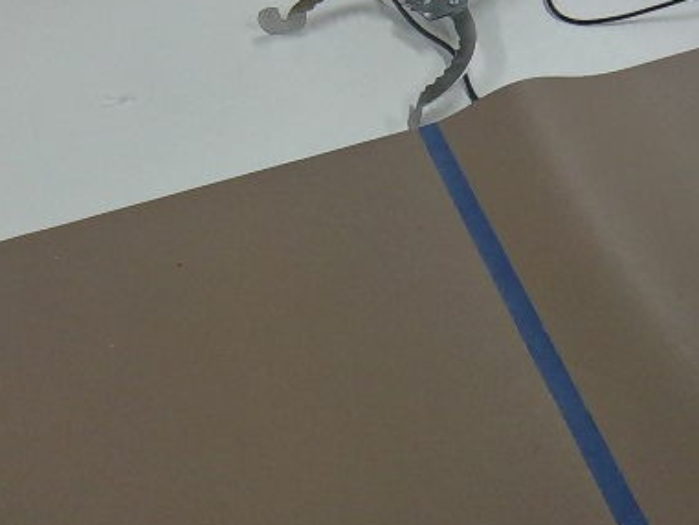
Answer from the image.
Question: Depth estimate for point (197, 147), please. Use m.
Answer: 0.569

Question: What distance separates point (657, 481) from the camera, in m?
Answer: 0.298

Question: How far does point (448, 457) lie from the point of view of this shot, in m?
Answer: 0.315

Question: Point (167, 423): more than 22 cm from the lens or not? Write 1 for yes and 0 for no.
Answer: 1

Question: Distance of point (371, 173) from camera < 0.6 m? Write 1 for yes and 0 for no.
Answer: 1

